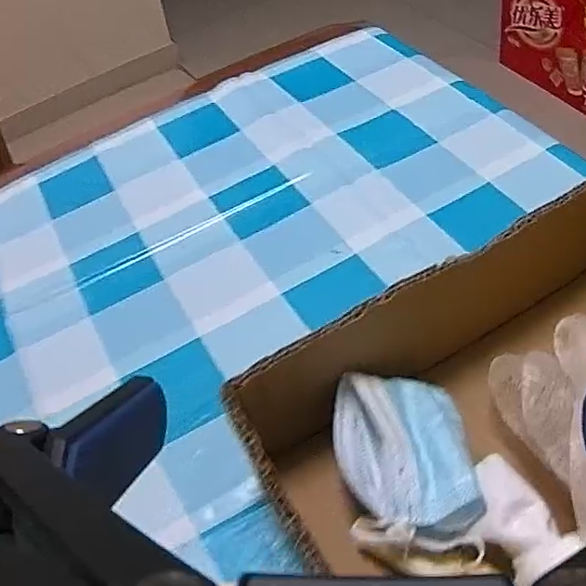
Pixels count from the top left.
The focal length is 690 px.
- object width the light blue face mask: 0.05 meters
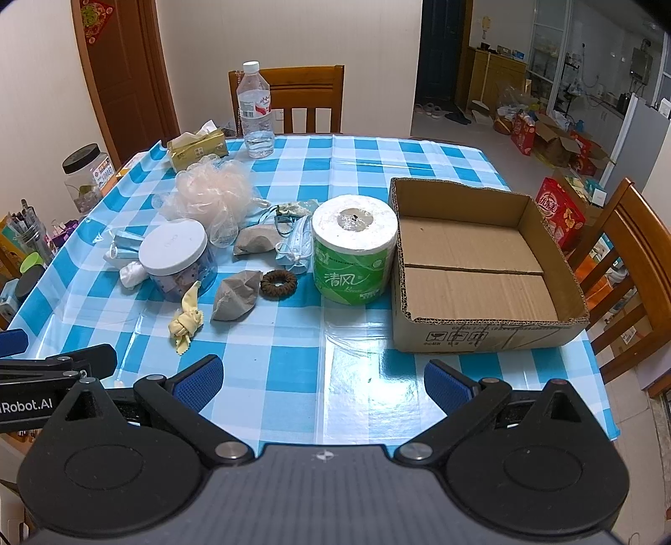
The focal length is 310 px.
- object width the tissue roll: 0.09 meters
